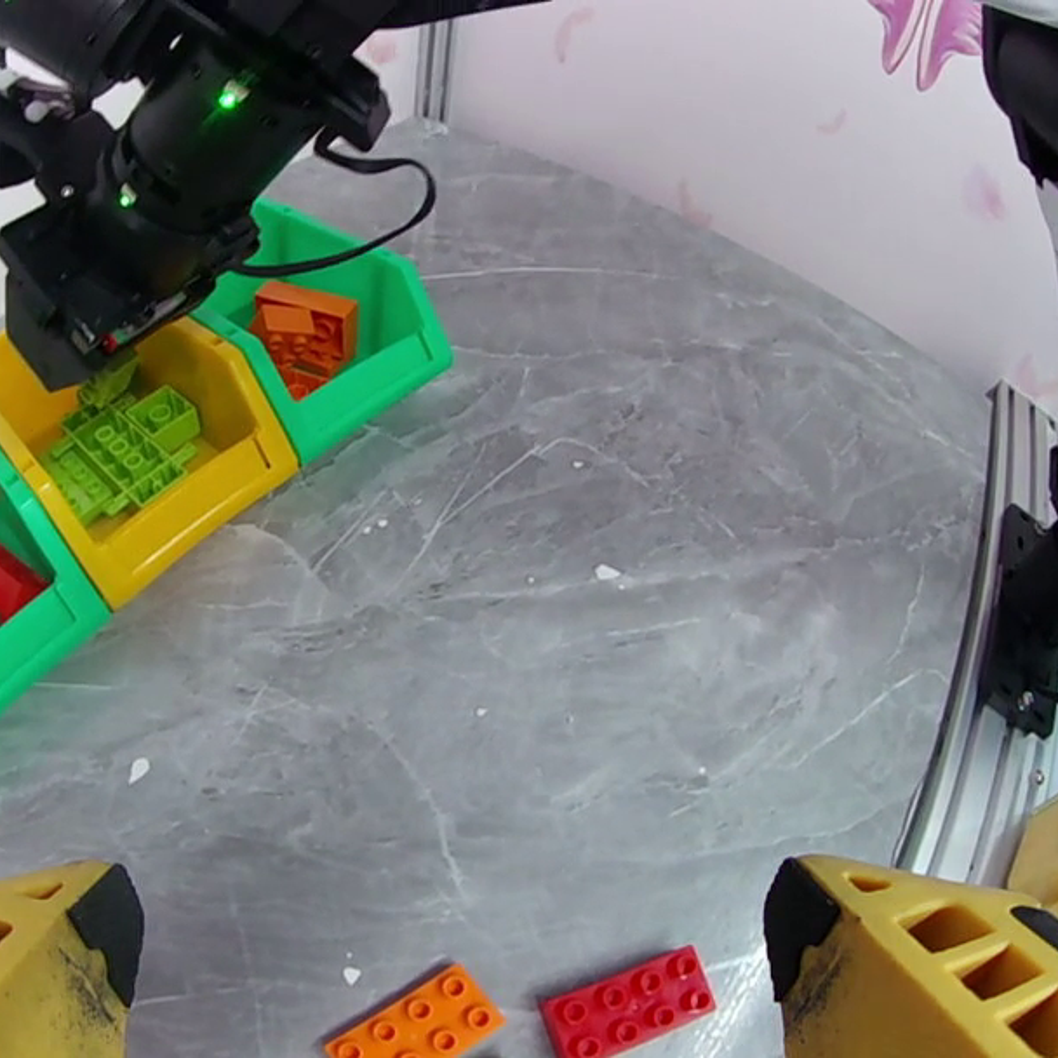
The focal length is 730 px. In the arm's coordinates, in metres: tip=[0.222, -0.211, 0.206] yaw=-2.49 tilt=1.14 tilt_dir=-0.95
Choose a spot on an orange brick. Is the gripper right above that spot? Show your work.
Orange brick: at (446, 1015)
Where the gripper would land: (422, 987)
Offset right in the picture ≈ 0.009 m
Offset up in the picture ≈ -0.011 m
Picture right, in the arm's axes = (cos(yaw), sin(yaw)) = (cos(-2.49), sin(-2.49)) = (-0.795, -0.606)
Picture up, in the arm's axes = (-sin(yaw), cos(yaw)) = (0.606, -0.795)
Move = offset right × picture right + offset up × picture up = 0.009 × (-0.795, -0.606) + (-0.011) × (0.606, -0.795) = (-0.014, 0.003) m
Target = tip + move = (0.222, -0.211) + (-0.014, 0.003) = (0.208, -0.208) m
Distance to move = √((-0.014)² + 0.003²) = 0.014 m
Lined up (within 0.02 m)? 0.014 < 0.02, so yes
